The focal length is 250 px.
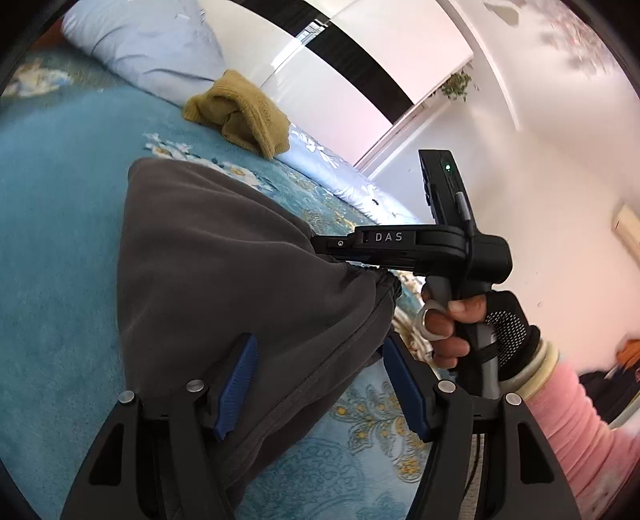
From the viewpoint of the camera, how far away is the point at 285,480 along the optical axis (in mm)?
109

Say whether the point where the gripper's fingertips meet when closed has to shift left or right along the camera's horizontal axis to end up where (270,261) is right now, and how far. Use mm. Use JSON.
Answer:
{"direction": "left", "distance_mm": 25}

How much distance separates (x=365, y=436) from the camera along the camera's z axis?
0.568 feet

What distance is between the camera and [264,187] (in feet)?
1.316

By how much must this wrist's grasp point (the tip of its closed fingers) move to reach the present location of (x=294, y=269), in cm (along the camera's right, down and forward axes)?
(-1.3, -3.8, 0.5)

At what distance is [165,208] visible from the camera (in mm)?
121

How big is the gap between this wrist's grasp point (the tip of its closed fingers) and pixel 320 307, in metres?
0.017

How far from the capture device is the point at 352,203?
0.757m

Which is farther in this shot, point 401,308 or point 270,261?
point 401,308

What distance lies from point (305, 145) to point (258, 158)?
0.273m

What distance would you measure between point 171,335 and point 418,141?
3.575m

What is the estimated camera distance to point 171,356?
9.5cm

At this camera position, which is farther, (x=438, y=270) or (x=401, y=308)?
(x=401, y=308)

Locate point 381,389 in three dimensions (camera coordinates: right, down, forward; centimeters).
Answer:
(6.6, 12.1, 23.2)

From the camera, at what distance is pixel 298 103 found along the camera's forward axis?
147.2 cm

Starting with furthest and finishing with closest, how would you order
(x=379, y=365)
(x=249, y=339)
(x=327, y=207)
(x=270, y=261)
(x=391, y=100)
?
(x=391, y=100) > (x=327, y=207) > (x=379, y=365) > (x=270, y=261) > (x=249, y=339)

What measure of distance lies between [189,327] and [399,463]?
216 millimetres

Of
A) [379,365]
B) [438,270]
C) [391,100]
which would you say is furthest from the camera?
[391,100]

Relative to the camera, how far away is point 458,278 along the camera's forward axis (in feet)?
0.558

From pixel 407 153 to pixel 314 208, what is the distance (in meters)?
3.163

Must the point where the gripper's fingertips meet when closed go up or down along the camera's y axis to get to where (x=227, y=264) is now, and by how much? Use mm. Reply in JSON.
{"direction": "up", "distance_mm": 40}

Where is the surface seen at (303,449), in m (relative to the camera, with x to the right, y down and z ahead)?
(-0.010, 0.116, 0.133)

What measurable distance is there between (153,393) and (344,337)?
0.337 feet

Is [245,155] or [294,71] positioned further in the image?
[294,71]

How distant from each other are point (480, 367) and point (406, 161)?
3.431 meters

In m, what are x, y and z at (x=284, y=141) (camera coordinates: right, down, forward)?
(-0.083, -0.332, 0.542)

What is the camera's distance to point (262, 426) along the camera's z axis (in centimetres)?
8.9
